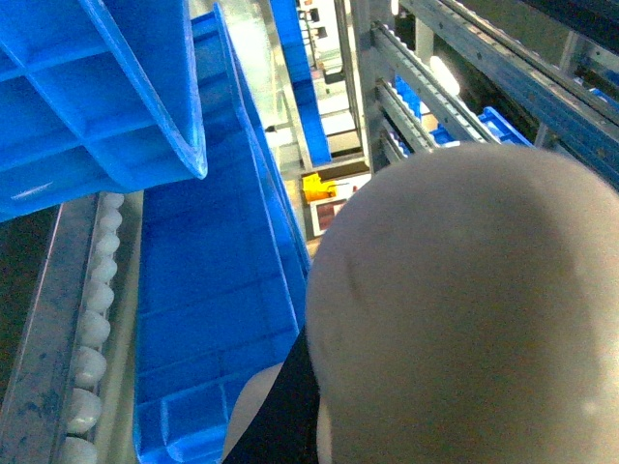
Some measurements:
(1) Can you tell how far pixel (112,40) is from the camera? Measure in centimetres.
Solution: About 10.8 centimetres
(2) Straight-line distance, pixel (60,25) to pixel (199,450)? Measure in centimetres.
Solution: About 32.8 centimetres
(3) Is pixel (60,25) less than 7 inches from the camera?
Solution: Yes
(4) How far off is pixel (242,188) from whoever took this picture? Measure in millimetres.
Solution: About 502 millimetres
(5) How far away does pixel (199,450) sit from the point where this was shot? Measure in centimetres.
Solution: About 32.9 centimetres
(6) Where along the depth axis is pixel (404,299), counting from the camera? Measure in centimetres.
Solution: About 5.8 centimetres
